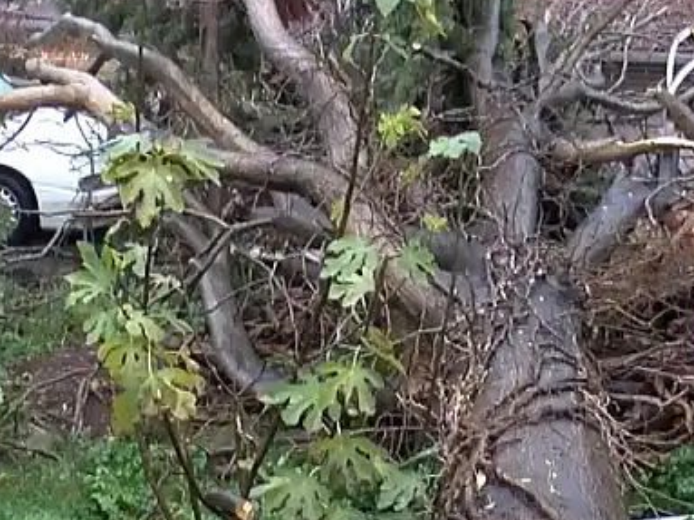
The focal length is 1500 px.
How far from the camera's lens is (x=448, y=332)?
16.8 ft

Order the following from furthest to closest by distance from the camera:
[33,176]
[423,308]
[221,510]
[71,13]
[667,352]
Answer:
[33,176] → [71,13] → [667,352] → [423,308] → [221,510]

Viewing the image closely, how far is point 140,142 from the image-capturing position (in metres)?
3.97

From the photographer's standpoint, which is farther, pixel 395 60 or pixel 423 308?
pixel 395 60

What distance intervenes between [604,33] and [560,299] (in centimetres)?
313

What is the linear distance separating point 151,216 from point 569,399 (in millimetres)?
1567

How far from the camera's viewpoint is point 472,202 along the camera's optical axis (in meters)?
6.30

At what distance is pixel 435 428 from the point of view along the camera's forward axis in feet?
15.9

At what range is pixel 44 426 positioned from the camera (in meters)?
7.31

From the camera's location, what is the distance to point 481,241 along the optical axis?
5.97 meters

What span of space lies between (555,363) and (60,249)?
5.88 m

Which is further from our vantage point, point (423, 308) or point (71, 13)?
point (71, 13)

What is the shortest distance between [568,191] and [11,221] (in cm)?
301

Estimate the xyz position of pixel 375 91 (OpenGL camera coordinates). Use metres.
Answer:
(0.12, 0.70, -6.27)

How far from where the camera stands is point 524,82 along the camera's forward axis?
7.83 m

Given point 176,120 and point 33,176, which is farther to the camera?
point 33,176

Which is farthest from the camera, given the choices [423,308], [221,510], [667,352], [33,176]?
[33,176]

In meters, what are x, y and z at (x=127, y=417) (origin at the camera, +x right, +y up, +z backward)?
(-0.57, -0.41, -3.96)

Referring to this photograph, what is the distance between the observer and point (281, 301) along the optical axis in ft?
24.1

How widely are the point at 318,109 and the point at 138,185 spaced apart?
3.12 m

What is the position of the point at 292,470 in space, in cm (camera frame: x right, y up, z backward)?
(-16, -63, -451)

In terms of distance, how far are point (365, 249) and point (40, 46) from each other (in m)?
4.39

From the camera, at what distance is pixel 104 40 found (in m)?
7.03
